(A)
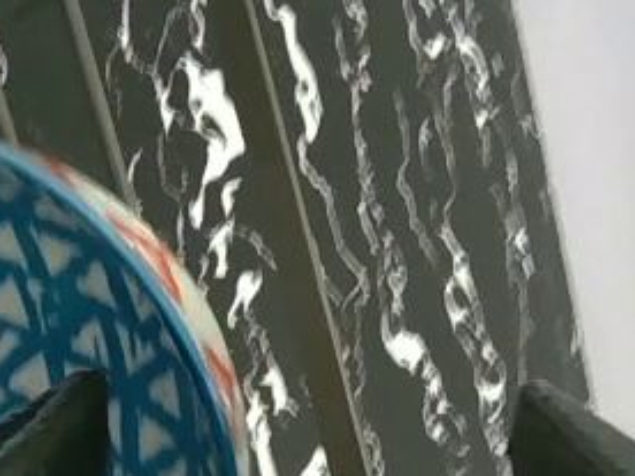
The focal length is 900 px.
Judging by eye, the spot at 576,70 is 54.9 cm from the camera.
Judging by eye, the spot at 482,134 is 47.7 cm from the camera.
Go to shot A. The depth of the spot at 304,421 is 34.3 cm.
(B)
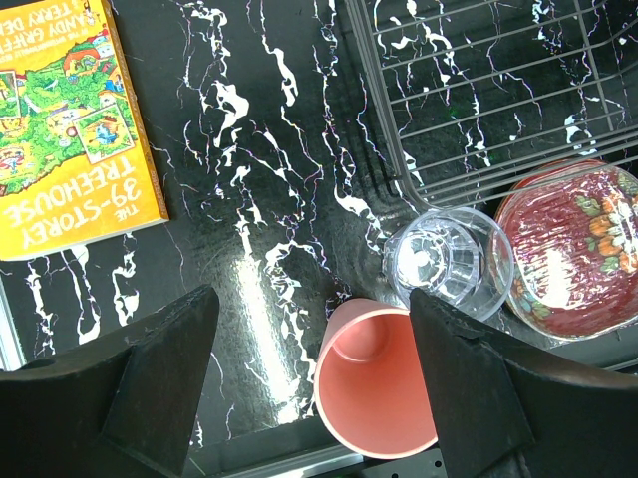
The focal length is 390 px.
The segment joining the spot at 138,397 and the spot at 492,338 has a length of 8.2 cm.
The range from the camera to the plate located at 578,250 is 34.6 cm.
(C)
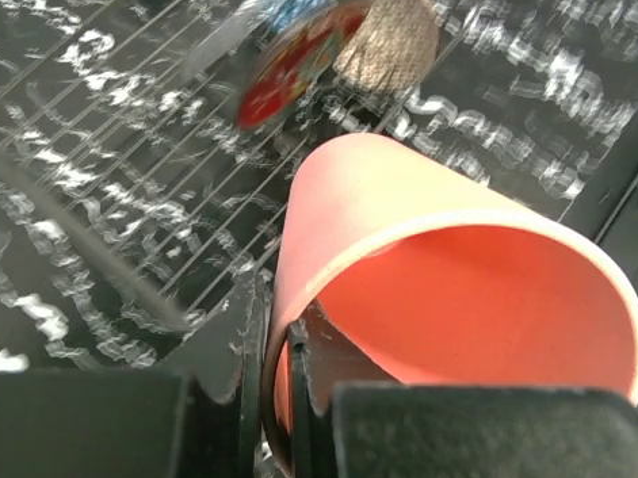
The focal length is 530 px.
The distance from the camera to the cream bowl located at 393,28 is 51.5 cm.
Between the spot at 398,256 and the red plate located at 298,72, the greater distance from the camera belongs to the red plate located at 298,72.
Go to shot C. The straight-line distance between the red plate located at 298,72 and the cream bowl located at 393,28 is 10.9 cm.
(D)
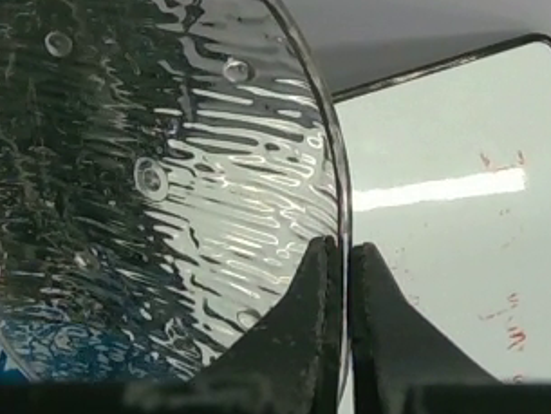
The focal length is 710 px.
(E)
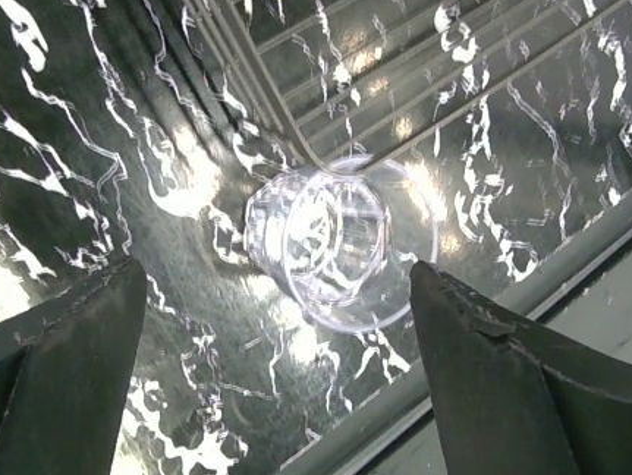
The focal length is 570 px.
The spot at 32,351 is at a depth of 8.4 cm.
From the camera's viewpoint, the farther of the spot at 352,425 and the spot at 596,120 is the spot at 596,120.
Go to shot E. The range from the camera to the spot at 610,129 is 45.7 cm.
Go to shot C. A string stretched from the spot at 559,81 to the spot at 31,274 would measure 58.8 cm.
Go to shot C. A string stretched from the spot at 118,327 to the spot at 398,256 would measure 32.4 cm.
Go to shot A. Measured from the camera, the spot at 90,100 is 28.3 cm away.
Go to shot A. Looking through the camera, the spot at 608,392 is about 58.9 cm away.
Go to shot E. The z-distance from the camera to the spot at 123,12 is 29.8 cm.
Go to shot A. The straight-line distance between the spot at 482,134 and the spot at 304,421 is 20.4 cm.
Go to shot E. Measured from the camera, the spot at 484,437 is 10.3 cm away.
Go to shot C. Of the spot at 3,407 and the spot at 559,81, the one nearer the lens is the spot at 3,407.
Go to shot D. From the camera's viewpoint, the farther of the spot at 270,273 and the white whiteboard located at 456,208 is the white whiteboard located at 456,208.
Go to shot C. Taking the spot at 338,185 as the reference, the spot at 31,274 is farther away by 30.5 cm.
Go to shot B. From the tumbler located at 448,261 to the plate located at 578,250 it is 11.7 cm.
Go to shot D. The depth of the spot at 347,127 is 41.6 cm.
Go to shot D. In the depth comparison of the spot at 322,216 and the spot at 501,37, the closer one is the spot at 322,216.
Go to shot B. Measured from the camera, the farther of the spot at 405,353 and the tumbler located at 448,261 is the tumbler located at 448,261.
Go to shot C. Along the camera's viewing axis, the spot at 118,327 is 45.6 cm out.
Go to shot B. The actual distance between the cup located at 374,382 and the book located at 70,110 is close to 32.9 cm.
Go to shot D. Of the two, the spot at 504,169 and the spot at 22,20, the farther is the spot at 504,169.
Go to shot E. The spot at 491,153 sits 41.1 cm from the camera.
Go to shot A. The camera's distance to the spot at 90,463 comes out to 13.7 cm.
